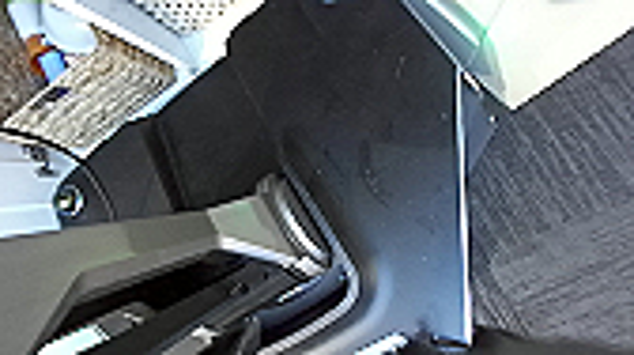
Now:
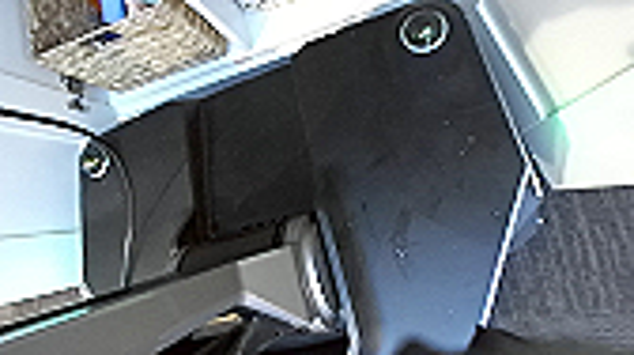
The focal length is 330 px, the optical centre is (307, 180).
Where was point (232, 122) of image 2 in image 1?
[188, 124]
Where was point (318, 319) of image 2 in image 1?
[307, 257]
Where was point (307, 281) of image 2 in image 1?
[287, 224]
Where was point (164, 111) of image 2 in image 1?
[121, 134]
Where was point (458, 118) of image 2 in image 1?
[385, 45]
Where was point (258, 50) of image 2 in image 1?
[200, 61]
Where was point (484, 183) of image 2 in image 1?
[425, 93]
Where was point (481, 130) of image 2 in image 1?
[409, 48]
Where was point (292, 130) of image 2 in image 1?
[245, 111]
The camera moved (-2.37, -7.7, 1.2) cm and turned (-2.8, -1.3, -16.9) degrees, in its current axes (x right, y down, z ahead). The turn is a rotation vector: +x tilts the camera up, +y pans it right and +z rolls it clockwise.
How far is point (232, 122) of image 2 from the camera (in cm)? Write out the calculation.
In image 1: (188, 124)
Lens distortion: small
With the camera's turn undone = (188, 124) rotated by (2.8, 1.3, 16.9) degrees = (219, 77)
Shift in y = 77 - 122 = -45 px
Pixels from centre = 77 - 180 = -103 px
Depth = (focal length * move down - pixels from centre * move ahead) / shift = (330 * (-7.7) - (-103) * 1.2) / (-45) = (-2541 - (-123.6)) / (-45) = -2417.4 / (-45) = 53.7 cm
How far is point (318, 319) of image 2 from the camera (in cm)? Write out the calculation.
In image 1: (307, 257)
Lens distortion: small
With the camera's turn undone = (307, 257) rotated by (2.8, 1.3, 16.9) degrees = (295, 238)
Shift in y = 238 - 319 = -81 px
Pixels from centre = 238 - 180 = 58 px
Depth = (focal length * move down - pixels from centre * move ahead) / shift = (330 * (-7.7) - 58 * 1.2) / (-81) = (-2541 - 69.6) / (-81) = -2610.6 / (-81) = 32.2 cm
